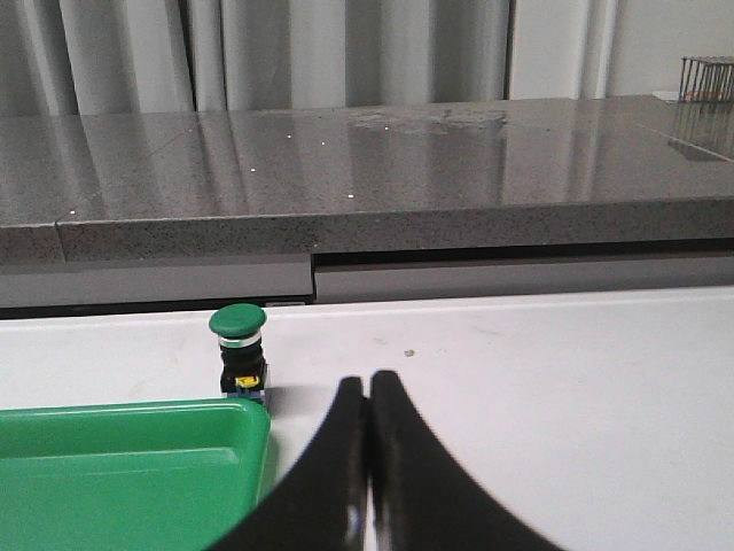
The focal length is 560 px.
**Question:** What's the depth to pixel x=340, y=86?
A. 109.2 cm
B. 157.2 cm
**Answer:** A

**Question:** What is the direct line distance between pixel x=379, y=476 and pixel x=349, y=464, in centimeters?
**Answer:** 1.1 cm

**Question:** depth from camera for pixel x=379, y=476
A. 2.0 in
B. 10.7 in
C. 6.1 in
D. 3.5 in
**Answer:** D

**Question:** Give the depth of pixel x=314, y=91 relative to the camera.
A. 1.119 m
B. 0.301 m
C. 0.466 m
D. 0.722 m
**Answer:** A

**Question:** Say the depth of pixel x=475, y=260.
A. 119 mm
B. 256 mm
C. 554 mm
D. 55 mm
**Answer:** C

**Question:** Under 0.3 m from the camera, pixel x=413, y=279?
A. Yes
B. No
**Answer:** B

